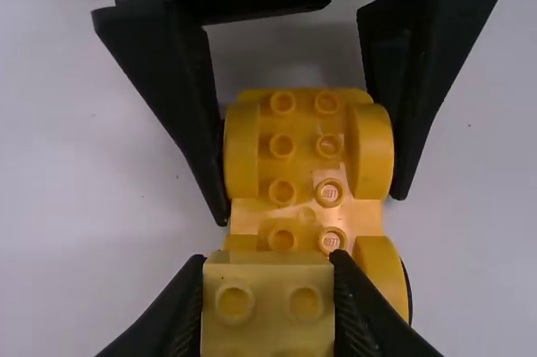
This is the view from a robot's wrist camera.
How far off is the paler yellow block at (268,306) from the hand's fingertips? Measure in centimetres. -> 1.1
